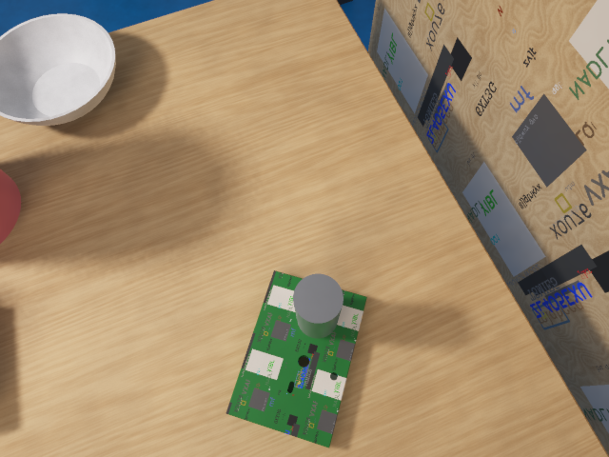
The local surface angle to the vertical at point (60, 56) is 53°.
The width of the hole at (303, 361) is 0.009 m.
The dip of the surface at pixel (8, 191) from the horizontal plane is 87°.
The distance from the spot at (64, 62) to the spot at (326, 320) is 0.398 m.
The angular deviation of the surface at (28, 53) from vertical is 39°.
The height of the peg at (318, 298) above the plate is 0.069 m.
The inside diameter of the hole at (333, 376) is 0.006 m.
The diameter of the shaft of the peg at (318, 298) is 0.033 m.
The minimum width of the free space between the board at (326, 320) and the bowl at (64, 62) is 0.230 m.
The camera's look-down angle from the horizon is 68°.
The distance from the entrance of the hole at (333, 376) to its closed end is 0.005 m.
